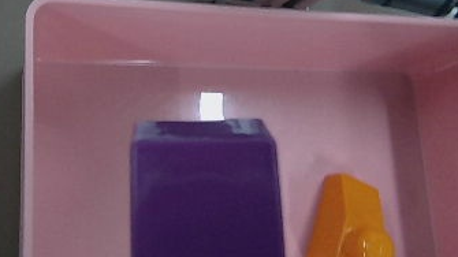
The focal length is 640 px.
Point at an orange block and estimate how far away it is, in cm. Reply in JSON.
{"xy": [349, 226], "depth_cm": 41.5}
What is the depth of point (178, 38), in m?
0.39
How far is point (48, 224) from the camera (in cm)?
39.0
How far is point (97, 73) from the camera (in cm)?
42.3
